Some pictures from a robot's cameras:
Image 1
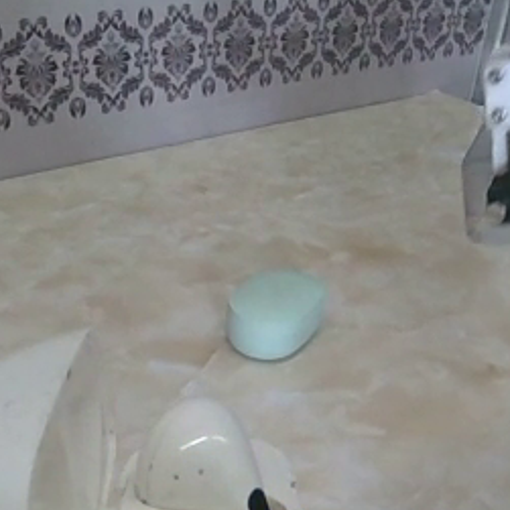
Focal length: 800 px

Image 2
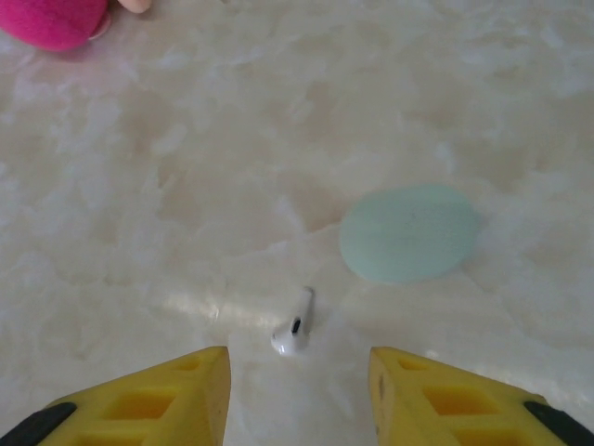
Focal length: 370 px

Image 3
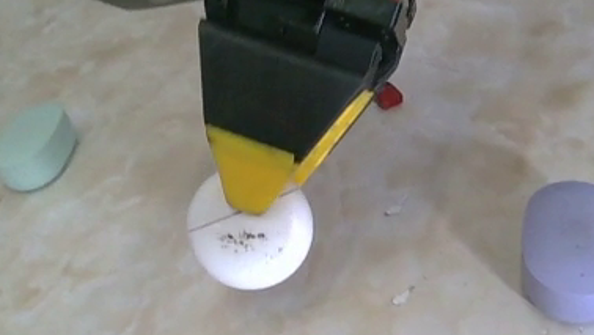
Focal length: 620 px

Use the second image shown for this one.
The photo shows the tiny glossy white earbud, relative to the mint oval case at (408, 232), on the left.
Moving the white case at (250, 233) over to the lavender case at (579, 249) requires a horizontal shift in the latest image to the right.
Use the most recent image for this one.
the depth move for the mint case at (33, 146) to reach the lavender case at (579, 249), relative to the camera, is closer
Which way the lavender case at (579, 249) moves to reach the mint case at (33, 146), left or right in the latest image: left.
